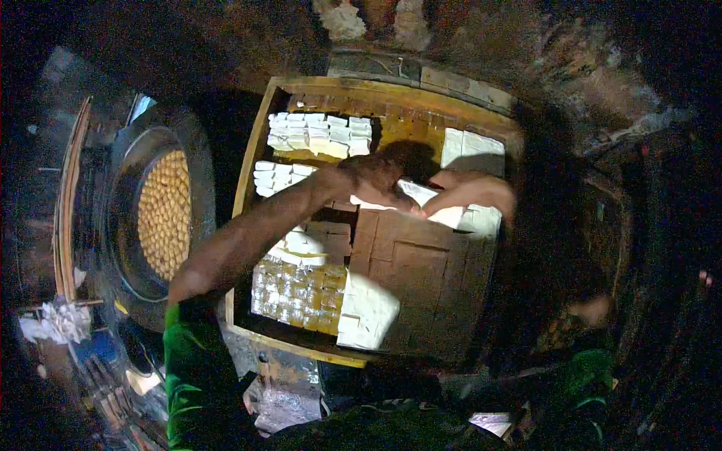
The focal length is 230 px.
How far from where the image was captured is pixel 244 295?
1.596 ft

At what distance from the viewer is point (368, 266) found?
1.494 ft

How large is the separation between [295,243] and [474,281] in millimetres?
377

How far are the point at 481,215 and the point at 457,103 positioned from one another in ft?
0.885

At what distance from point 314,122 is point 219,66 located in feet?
2.403

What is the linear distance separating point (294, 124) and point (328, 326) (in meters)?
0.439

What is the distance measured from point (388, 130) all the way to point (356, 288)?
1.109 ft

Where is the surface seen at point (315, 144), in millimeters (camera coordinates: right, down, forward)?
(-94, -169, 435)

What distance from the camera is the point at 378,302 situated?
45.6 centimetres

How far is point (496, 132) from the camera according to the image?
45.5cm

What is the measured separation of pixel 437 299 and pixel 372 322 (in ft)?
0.475

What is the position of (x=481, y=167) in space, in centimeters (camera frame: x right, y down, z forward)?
(26.1, -13.3, 44.7)

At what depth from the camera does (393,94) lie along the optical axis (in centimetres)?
45.2

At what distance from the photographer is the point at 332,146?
1.423ft

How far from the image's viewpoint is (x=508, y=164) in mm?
445

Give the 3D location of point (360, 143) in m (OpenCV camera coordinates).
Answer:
(-0.003, -0.166, 0.431)

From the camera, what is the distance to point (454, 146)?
448mm

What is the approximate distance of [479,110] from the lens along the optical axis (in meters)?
0.455
